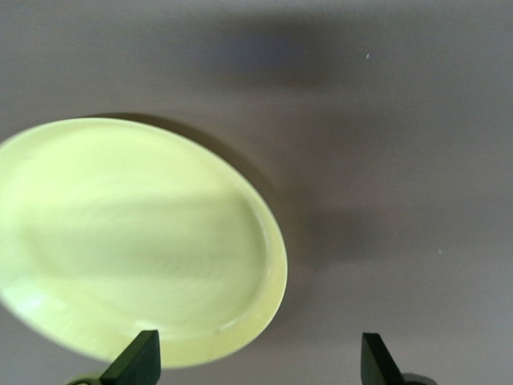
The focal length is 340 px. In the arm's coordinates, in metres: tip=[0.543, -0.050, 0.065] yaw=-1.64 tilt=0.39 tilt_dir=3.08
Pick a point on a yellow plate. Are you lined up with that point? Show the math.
Yellow plate: at (133, 231)
Where the gripper would land: (267, 258)
Offset right in the picture ≈ -0.084 m
Offset up in the picture ≈ 0.019 m
Picture right, in the arm's axes = (cos(yaw), sin(yaw)) = (cos(-1.64), sin(-1.64)) = (-0.069, -0.998)
Picture up, in the arm's axes = (-sin(yaw), cos(yaw)) = (0.998, -0.069)
Move = offset right × picture right + offset up × picture up = -0.084 × (-0.069, -0.998) + 0.019 × (0.998, -0.069) = (0.025, 0.083) m
Goal = tip + move = (0.543, -0.050) + (0.025, 0.083) = (0.568, 0.033) m
Distance to move = √(0.025² + 0.083²) = 0.087 m
Lined up (within 0.02 m)? 0.087 ≥ 0.02, so no
